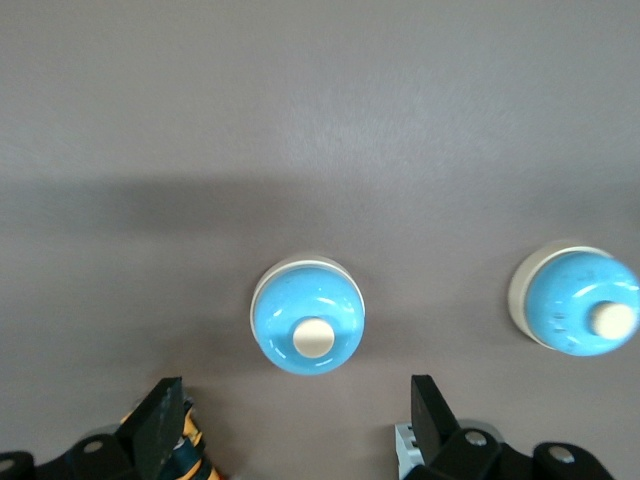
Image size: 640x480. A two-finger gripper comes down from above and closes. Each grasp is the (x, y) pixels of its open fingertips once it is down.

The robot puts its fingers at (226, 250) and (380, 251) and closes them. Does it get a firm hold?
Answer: No

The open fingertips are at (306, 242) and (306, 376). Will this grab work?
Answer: Yes

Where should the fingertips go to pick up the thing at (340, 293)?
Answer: [[230, 312], [379, 307]]

